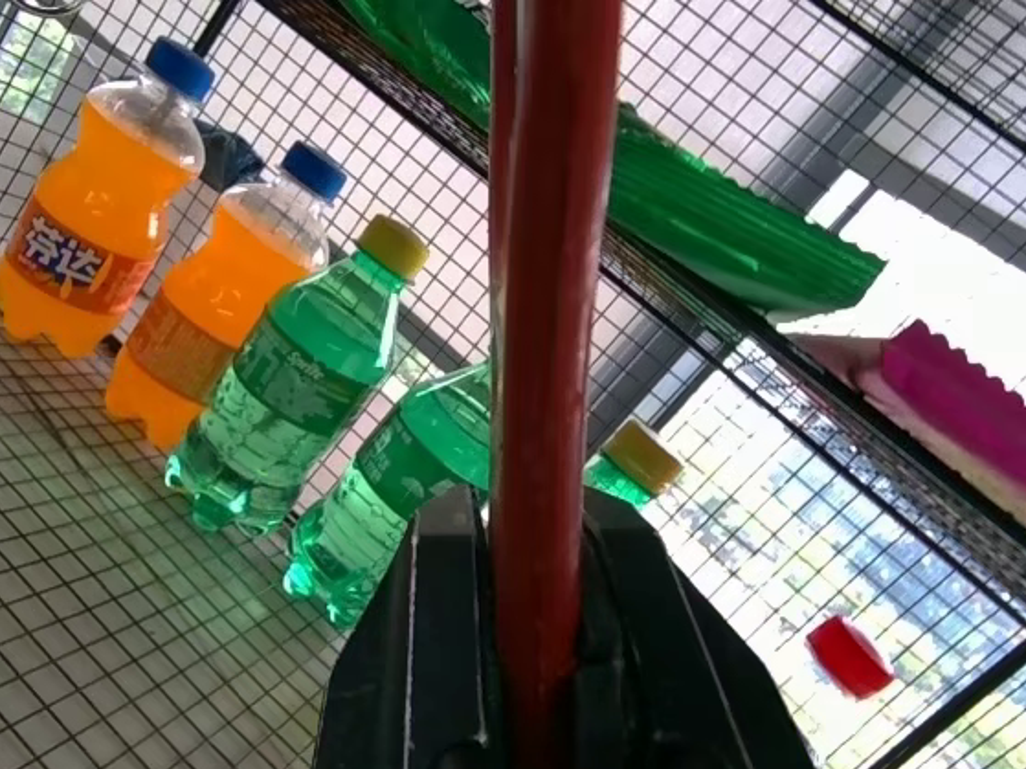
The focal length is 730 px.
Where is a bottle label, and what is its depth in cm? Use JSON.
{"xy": [74, 270], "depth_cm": 34.8}
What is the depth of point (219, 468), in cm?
33.1
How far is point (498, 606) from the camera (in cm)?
6.5
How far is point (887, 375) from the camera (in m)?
0.135
